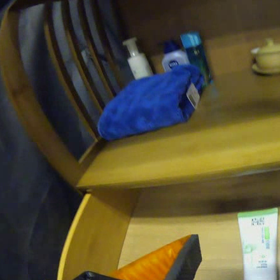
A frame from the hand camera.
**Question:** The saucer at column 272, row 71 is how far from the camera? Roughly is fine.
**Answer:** 0.34 m

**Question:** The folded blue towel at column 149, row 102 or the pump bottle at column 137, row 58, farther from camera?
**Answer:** the pump bottle

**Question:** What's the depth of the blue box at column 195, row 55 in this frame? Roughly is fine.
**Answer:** 0.41 m

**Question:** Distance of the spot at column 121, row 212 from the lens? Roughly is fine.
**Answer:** 0.36 m

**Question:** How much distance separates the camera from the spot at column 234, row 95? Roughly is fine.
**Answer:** 0.34 m

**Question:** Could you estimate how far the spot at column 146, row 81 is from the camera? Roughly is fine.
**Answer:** 0.43 m

